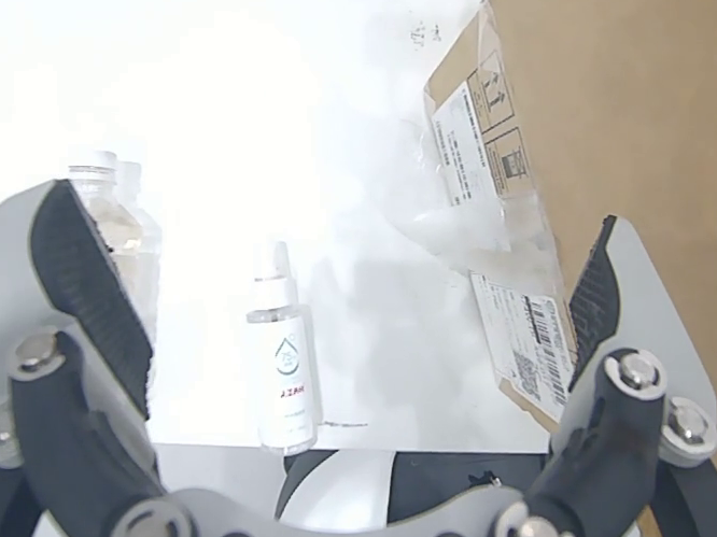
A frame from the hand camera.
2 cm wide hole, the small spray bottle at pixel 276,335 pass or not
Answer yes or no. No.
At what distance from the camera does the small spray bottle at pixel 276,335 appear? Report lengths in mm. Approximately 337 mm.
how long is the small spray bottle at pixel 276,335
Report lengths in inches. Approximately 5.5 in.
